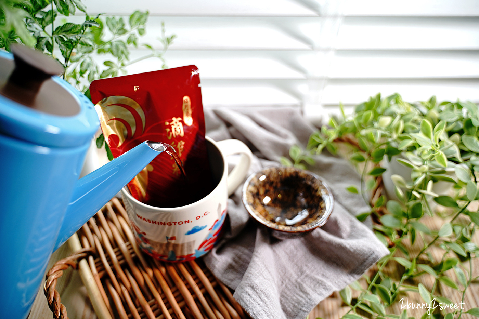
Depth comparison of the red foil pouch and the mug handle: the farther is the mug handle.
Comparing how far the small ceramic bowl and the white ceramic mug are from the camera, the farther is the small ceramic bowl.
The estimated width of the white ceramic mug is 0.087 metres.
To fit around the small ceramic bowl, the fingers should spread 0.093 metres.
